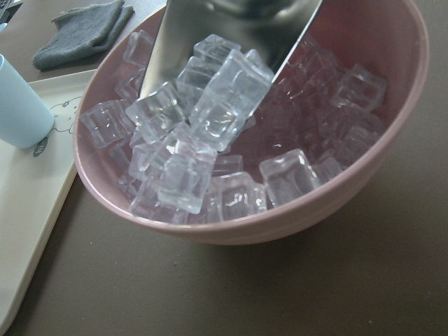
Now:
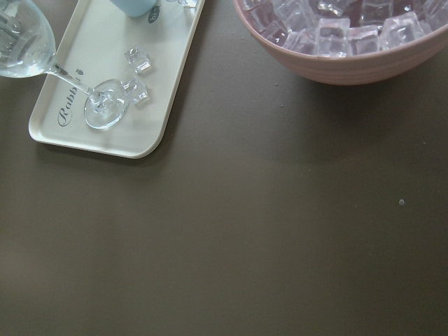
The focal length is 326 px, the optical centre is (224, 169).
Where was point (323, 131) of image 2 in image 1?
[228, 301]
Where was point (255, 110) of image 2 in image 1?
[141, 270]
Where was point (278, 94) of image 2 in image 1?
[171, 245]
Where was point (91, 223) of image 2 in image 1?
out of view
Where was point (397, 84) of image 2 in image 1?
[319, 226]
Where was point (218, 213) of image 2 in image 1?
out of view
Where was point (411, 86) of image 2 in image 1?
[338, 229]
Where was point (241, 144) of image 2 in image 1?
[119, 325]
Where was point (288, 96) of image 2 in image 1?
[183, 247]
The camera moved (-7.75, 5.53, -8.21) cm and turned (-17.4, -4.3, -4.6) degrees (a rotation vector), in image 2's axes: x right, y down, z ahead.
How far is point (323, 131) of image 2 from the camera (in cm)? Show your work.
Match in image 1: (228, 301)
Lens distortion: small
With the camera's turn undone = (228, 301) rotated by (17.4, 4.3, 4.6) degrees = (245, 197)
Disparity in x = 245 - 323 = -78 px
Pixels from centre = 245 - 224 = 21 px
Depth = (focal length × move right - pixels from centre × move ahead) / disparity = (326 × (-7.75) - 21 × (-8.21)) / (-78) = (-2526.5 - (-172.41)) / (-78) = -2354.09 / (-78) = 30.2 cm
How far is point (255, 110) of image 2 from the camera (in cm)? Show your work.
Match in image 1: (141, 270)
Lens distortion: small
With the camera's turn undone = (141, 270) rotated by (17.4, 4.3, 4.6) degrees = (166, 162)
Disparity in x = 166 - 255 = -89 px
Pixels from centre = 166 - 224 = -58 px
Depth = (focal length × move right - pixels from centre × move ahead) / disparity = (326 × (-7.75) - (-58) × (-8.21)) / (-89) = (-2526.5 - 476.18) / (-89) = -3002.68 / (-89) = 33.7 cm
